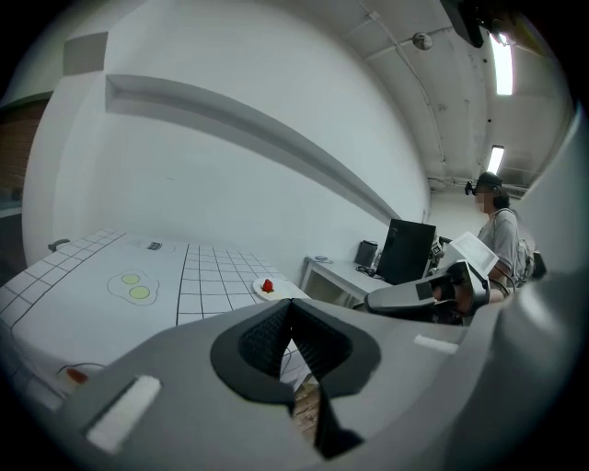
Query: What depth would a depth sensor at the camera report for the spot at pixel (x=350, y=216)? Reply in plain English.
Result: Around 1229 mm.
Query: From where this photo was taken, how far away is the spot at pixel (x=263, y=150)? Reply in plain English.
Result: Around 700 mm.
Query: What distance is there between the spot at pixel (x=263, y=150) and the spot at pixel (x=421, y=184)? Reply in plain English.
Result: Roughly 3266 mm.
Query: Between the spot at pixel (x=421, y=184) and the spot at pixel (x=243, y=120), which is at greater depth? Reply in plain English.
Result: The spot at pixel (x=421, y=184) is the farther one.
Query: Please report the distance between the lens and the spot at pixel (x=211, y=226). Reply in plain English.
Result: Around 653 mm.
